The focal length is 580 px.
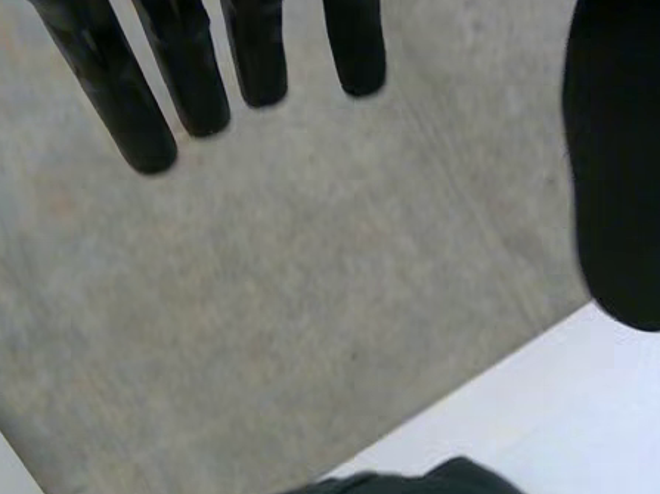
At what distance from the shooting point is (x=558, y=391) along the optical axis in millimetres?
535

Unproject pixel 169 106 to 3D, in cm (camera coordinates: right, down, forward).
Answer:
(-17.3, -15.1, 63.4)

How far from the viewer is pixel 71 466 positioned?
0.637 meters

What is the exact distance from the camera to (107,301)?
24.97 inches

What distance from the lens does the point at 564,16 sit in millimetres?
675

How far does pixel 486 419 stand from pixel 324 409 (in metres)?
0.189

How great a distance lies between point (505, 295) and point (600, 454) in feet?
0.923

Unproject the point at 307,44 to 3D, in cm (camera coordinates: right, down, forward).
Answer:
(-2.4, -22.4, 64.6)

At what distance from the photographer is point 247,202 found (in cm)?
64.6

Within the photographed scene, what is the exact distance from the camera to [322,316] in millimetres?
659

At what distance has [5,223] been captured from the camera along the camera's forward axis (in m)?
0.620

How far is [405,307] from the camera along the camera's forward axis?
2.194 ft

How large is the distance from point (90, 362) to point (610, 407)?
519 mm

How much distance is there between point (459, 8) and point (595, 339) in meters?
0.401

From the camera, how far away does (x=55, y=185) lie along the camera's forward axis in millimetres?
624

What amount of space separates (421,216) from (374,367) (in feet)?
0.604

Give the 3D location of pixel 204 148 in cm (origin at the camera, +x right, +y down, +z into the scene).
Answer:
(-13.6, -10.7, 63.8)

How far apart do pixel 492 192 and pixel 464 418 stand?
261mm
